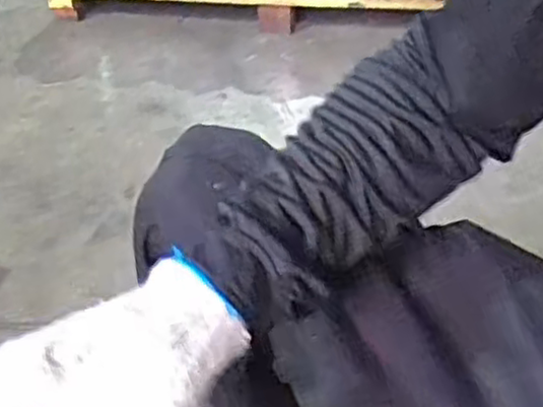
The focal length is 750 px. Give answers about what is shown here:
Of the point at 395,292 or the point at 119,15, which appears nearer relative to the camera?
the point at 395,292

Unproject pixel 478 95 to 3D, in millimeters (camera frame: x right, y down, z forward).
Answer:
(102, -54, 376)

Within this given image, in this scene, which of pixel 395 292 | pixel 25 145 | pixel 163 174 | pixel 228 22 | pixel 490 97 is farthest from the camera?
pixel 228 22

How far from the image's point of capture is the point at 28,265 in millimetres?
1175

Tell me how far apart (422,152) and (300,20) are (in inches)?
55.95

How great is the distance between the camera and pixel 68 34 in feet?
5.94

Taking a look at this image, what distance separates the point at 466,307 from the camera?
480 millimetres

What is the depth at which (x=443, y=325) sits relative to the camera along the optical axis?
0.49 m

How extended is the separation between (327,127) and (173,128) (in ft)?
3.76

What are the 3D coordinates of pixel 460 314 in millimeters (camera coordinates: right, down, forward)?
(116, 67, 482)

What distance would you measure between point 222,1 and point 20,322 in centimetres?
94.5

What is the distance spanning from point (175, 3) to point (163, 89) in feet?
1.06

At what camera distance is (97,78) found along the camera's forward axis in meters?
1.64

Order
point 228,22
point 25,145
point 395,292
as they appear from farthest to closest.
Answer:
1. point 228,22
2. point 25,145
3. point 395,292

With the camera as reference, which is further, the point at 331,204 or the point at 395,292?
the point at 395,292

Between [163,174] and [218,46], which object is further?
[218,46]

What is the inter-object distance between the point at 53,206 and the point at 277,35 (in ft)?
2.50

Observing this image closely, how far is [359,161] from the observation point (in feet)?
1.27

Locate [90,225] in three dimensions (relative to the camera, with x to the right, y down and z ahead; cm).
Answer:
(-30.3, 3.7, 124.2)

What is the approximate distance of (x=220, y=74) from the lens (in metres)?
1.65

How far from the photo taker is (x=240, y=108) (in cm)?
155.5

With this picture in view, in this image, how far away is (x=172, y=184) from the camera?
0.53 metres

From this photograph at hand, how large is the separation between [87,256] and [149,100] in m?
0.47
